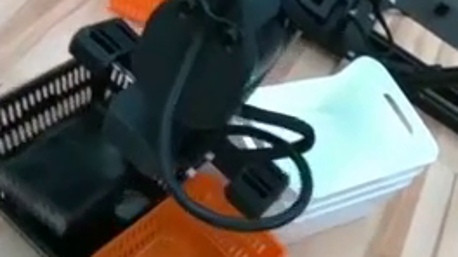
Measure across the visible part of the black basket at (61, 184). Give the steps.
Actual span ≈ 14.1 cm
Edges: (28, 82), (111, 236)
Apparent span = √((111 - 28)² + (236 - 82)²) = 175 px
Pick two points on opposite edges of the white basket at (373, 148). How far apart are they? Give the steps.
Actual span ≈ 14.7 cm
Edges: (324, 79), (364, 214)
Apparent span = √((364 - 324)² + (214 - 79)²) = 141 px
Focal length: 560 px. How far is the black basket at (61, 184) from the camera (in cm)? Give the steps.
Distance from the camera = focal length · actual span / apparent span = 560 · 14.1 / 175 = 45.1 cm
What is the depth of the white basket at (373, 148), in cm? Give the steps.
Distance from the camera = focal length · actual span / apparent span = 560 · 14.7 / 141 = 58.4 cm
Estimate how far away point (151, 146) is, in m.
0.342
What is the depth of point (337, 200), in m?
0.516
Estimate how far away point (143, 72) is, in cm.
31.4
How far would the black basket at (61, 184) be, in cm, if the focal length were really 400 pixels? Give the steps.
Distance from the camera = focal length · actual span / apparent span = 400 · 14.1 / 175 = 32.2 cm
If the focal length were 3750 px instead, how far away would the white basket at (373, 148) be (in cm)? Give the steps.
Distance from the camera = focal length · actual span / apparent span = 3750 · 14.7 / 141 = 391.0 cm
